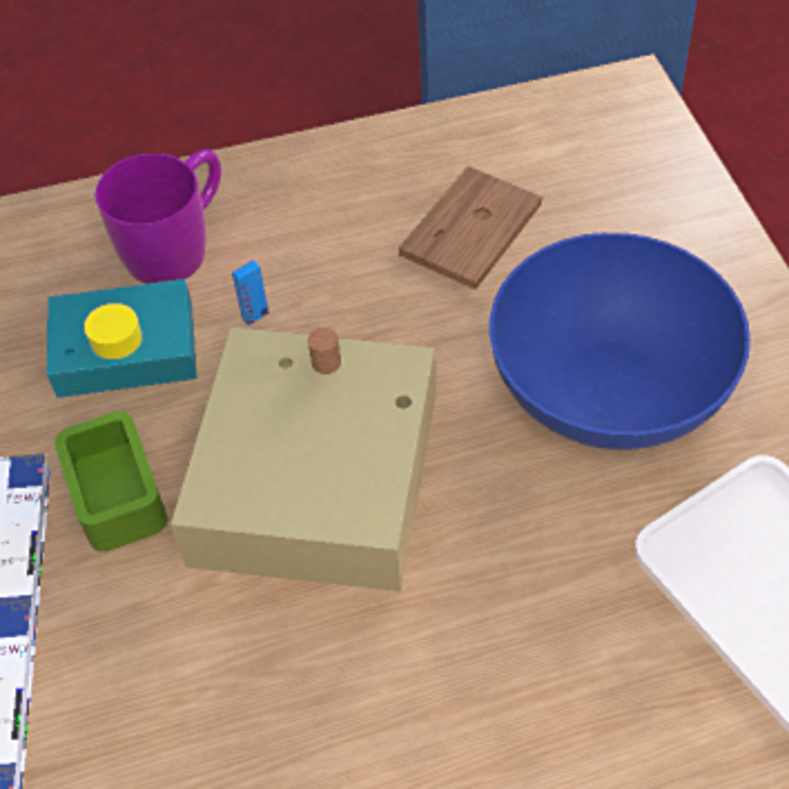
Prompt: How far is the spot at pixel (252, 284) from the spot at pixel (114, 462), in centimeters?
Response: 16.1 centimeters.

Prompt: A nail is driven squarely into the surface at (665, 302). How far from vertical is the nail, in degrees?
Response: 50 degrees.

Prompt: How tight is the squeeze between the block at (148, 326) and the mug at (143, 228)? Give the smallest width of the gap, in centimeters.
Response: 1.6 centimeters.

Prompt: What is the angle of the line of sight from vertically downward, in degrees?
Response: 36 degrees.

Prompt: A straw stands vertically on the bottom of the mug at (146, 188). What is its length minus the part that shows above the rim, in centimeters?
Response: 6.9 centimeters.

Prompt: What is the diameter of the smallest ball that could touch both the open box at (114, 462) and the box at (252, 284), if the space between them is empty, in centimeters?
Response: 12.4 centimeters.

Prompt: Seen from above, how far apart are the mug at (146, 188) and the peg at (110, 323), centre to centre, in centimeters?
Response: 10.6 centimeters.

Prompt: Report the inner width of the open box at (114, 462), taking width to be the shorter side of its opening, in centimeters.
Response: 3.9 centimeters.

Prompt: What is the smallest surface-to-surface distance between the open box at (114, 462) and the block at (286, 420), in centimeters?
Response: 2.0 centimeters.

